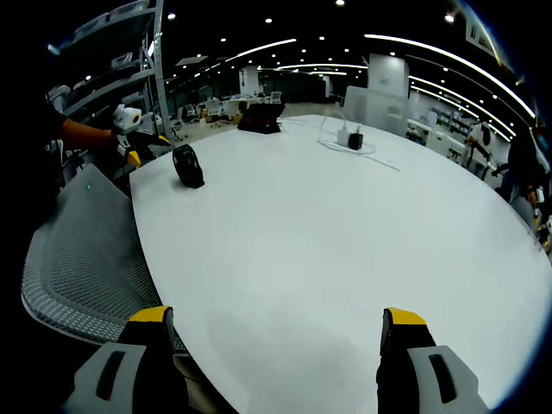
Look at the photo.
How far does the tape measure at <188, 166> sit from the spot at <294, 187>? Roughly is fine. 0.23 m
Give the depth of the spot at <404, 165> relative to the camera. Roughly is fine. 0.41 m
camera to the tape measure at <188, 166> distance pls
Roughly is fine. 0.35 m
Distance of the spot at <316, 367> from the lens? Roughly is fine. 0.12 m
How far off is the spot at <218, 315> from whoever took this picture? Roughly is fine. 0.16 m
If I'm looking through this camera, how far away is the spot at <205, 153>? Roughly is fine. 0.50 m
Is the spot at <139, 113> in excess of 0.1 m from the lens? yes
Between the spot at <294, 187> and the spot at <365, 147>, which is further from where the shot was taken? the spot at <365, 147>
